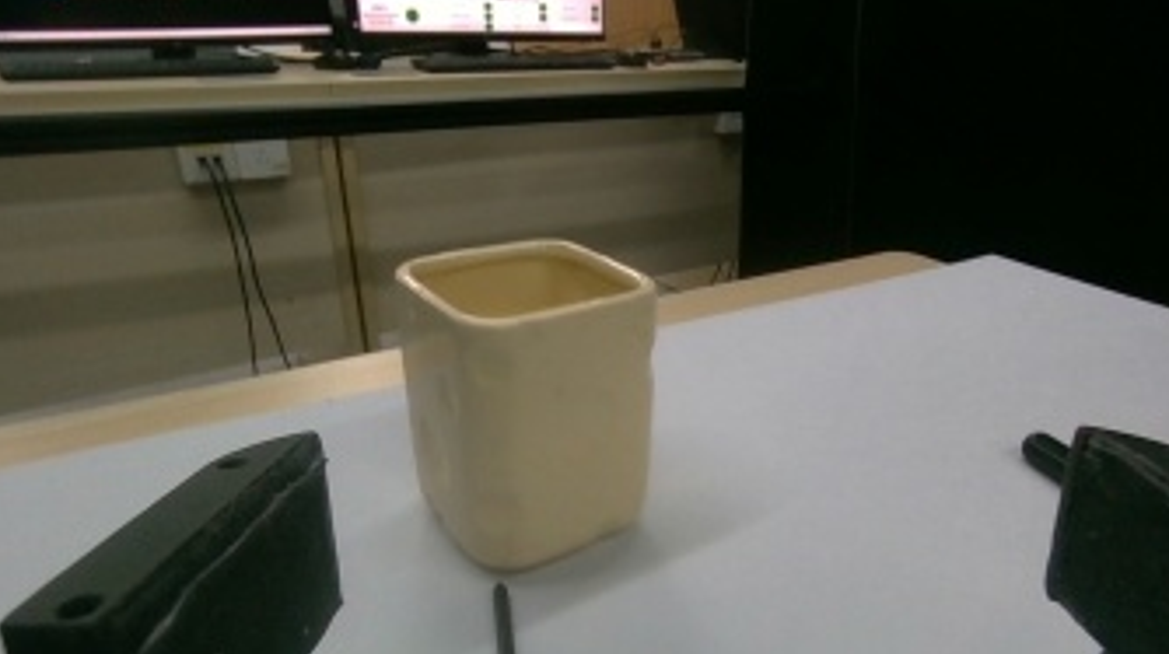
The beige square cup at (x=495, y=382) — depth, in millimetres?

Roughly 253 millimetres.

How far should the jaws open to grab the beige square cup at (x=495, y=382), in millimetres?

Maybe 94 millimetres.

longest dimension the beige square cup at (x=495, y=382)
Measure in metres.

It's about 0.134 metres long.

